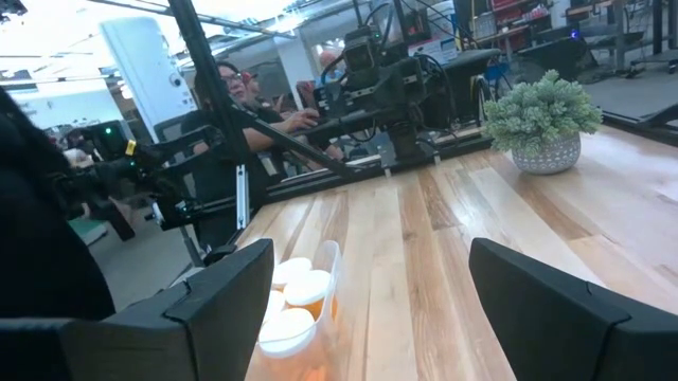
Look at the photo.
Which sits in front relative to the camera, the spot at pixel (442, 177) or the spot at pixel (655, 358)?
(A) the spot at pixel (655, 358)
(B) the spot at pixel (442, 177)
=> A
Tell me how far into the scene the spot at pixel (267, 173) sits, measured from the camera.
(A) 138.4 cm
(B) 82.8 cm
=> B
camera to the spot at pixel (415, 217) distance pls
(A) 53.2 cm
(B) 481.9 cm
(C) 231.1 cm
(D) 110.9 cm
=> A
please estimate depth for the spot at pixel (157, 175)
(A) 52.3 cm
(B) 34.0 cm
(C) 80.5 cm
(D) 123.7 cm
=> C
